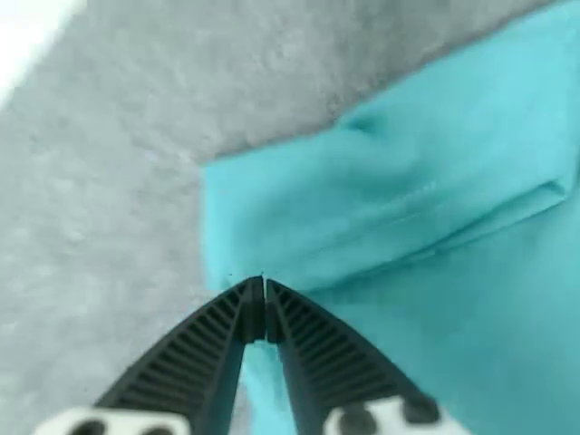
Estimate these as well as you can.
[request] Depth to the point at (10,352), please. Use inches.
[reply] 7.9 in
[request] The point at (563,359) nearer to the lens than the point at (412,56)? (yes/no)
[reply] yes
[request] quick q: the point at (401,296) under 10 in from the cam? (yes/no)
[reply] yes
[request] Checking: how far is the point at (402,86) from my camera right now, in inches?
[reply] 5.7 in
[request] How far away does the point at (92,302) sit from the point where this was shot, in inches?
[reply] 7.4 in
